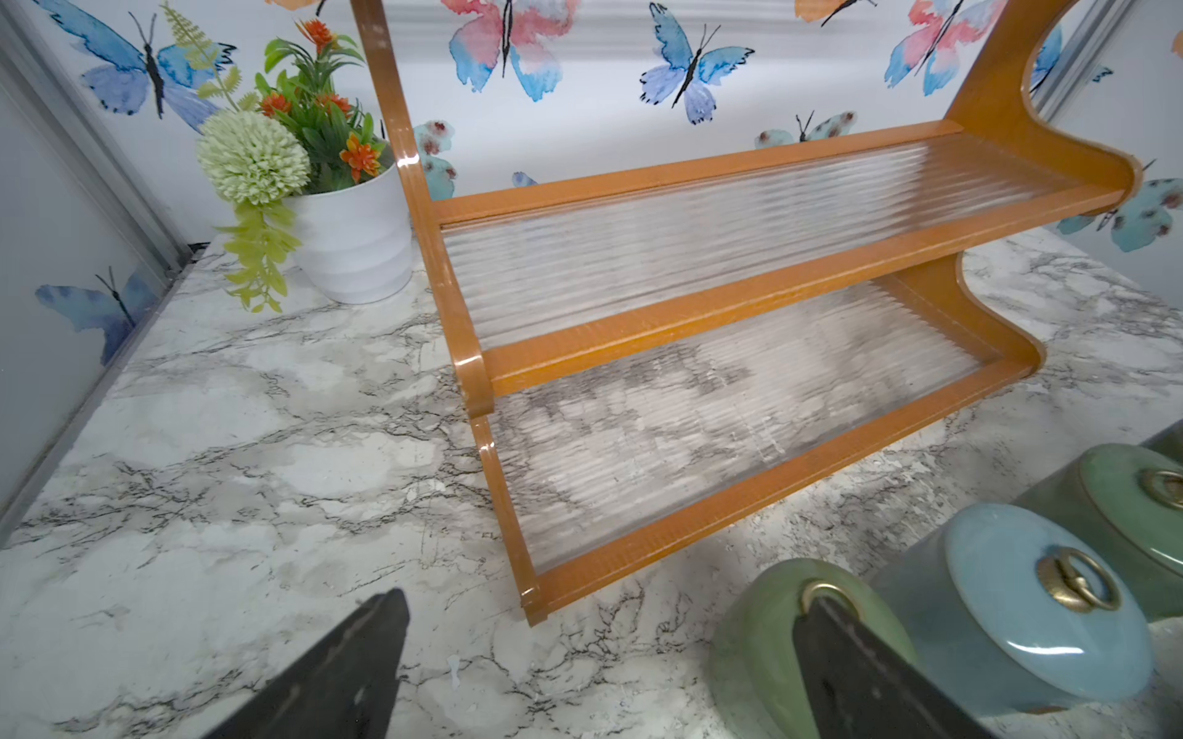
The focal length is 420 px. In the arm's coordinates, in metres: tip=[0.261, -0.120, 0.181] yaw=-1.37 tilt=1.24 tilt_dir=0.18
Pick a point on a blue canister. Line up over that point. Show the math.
Blue canister: pixel (1020, 617)
Where the gripper would land: (579, 720)
Gap right in the image: about 0.183 m
Gap up in the image: about 0.023 m
Image right, in the arm's axes = (cos(yaw), sin(yaw)) = (cos(-1.37), sin(-1.37)) = (0.199, -0.980)
Image up, in the arm's axes = (-sin(yaw), cos(yaw)) = (0.980, 0.199)
Move = gap right * image right + gap up * image up = 0.183 * (0.199, -0.980) + 0.023 * (0.980, 0.199) = (0.059, -0.175) m
Goal = tip + move = (0.261, -0.120) + (0.059, -0.175) = (0.320, -0.295) m
Distance to move = sqrt(0.059^2 + (-0.175)^2) = 0.185 m
Lined up before the move (within 0.02 m)? 0.185 >= 0.02, so no
